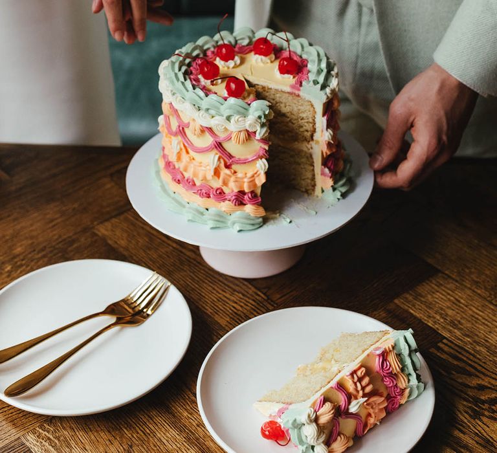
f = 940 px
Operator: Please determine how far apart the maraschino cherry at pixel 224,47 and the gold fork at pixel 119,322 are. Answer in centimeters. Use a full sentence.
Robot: The distance of the maraschino cherry at pixel 224,47 from the gold fork at pixel 119,322 is about 31cm.
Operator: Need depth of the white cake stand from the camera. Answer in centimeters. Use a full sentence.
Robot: The distance from the camera to the white cake stand is 87cm.
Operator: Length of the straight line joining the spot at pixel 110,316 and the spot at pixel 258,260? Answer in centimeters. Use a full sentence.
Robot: As the crow flies, the spot at pixel 110,316 to the spot at pixel 258,260 is 16cm.
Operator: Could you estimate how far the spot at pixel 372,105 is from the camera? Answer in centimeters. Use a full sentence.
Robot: In this image, the depth of the spot at pixel 372,105 is roughly 116cm.
